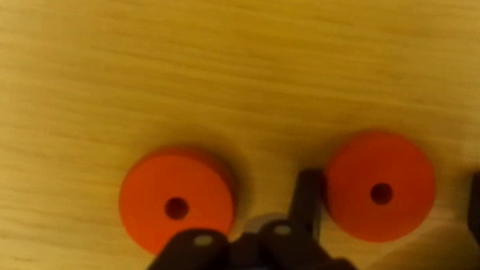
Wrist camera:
The estimated width of the orange disc at (379,172) is 1.3 in.
Relative to the camera, the orange disc at (379,172) sits at a depth of 5.9 in.
